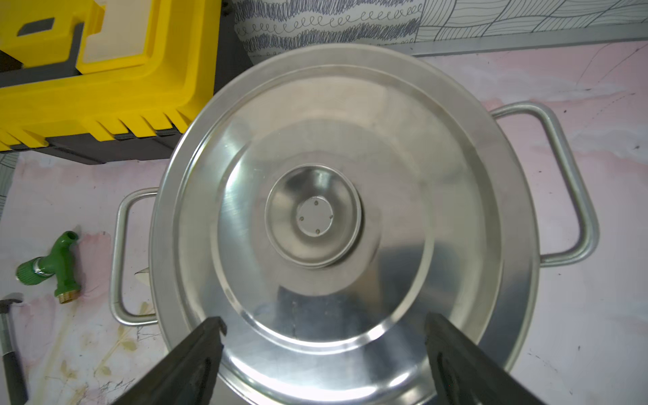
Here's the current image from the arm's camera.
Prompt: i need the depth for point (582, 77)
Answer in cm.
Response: about 30.4 centimeters

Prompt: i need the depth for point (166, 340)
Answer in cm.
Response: about 16.0 centimeters

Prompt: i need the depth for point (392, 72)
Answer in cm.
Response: about 17.3 centimeters

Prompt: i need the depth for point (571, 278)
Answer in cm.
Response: about 26.7 centimeters

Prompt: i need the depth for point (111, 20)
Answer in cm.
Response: about 22.0 centimeters

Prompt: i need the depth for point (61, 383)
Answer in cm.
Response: about 35.6 centimeters

